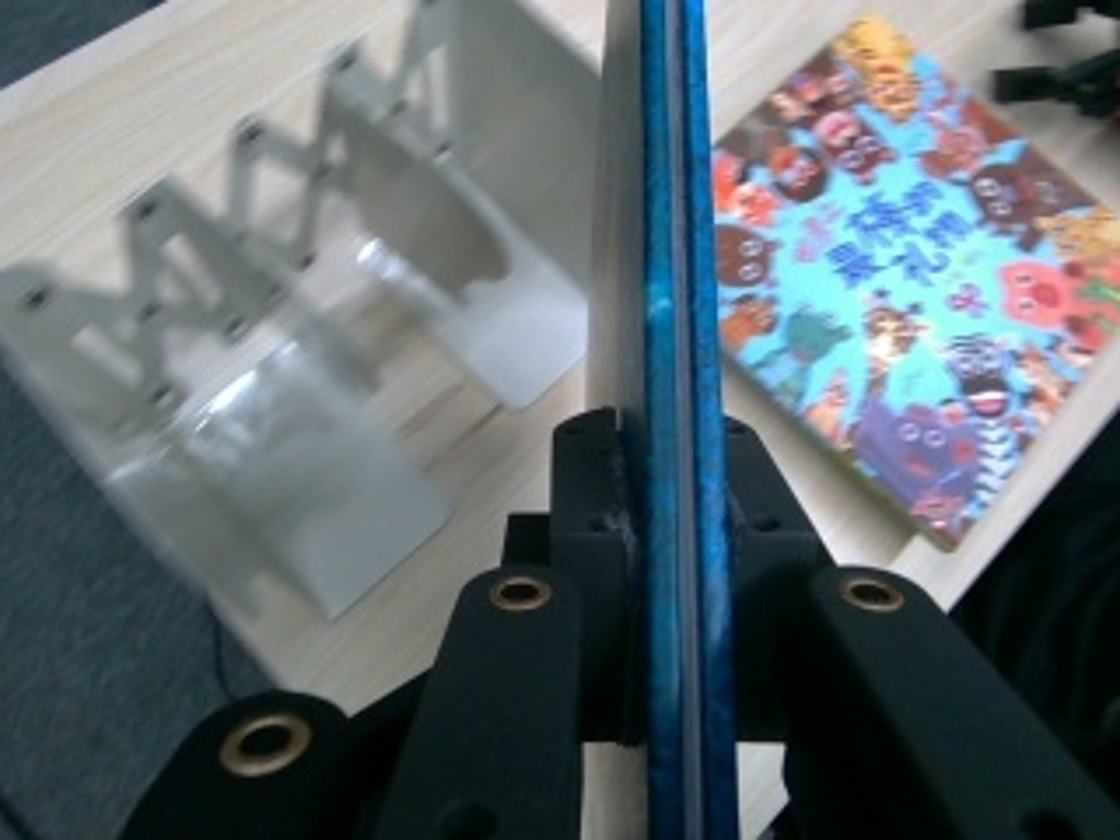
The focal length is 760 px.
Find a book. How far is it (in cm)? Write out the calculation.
Location: (932, 274)
Endpoints: (733, 129), (1058, 406)
Size in pixels = sqrt((1058 - 733)^2 + (406 - 129)^2) = 427 px
Actual size: about 25.6 cm
Depth = focal length * actual size / size in pixels = 760 * 25.6 / 427 = 45.6 cm
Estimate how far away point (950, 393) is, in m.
0.44
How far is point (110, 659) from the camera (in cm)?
97.1
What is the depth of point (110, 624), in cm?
98.2
